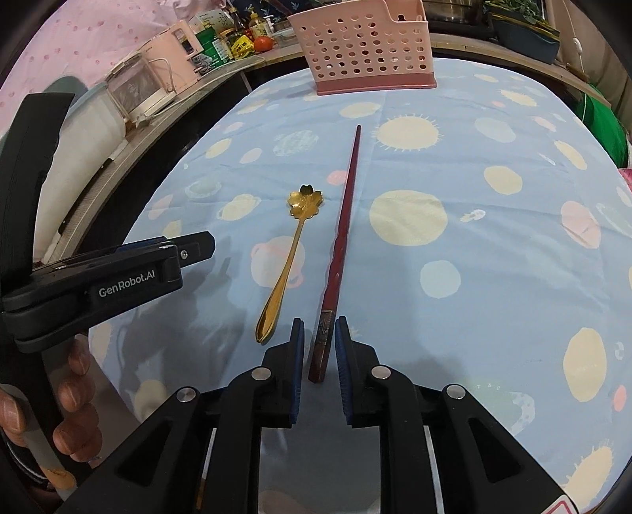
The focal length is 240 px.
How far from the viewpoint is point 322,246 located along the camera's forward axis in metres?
0.163

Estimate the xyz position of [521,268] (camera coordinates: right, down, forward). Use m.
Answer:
(0.124, 0.006, 0.110)

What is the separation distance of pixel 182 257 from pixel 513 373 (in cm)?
19.7

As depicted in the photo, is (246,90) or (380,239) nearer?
(380,239)

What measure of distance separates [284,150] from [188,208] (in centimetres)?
12.4

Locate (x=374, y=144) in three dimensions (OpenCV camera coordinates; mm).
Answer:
(54, -105, 208)

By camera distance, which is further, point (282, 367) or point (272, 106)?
point (272, 106)

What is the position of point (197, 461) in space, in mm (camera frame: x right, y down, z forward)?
(-35, 58, 46)

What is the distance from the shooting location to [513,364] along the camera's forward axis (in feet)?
0.284

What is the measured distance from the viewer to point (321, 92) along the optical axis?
32.0cm

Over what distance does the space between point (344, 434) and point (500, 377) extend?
85 mm

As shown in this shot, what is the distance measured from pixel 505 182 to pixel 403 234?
103 mm

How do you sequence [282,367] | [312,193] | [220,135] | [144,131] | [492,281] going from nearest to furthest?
[282,367]
[492,281]
[312,193]
[220,135]
[144,131]

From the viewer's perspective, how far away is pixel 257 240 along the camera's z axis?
184mm

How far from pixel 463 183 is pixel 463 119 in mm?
109

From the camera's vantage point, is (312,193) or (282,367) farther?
(312,193)

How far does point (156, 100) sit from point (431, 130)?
27.06 inches

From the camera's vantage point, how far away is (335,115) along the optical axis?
0.857 feet

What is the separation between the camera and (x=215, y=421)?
0.203ft

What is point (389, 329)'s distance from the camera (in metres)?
0.121

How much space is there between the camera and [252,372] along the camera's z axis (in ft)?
0.244

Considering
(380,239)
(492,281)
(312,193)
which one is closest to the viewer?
(492,281)

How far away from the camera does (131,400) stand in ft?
0.454
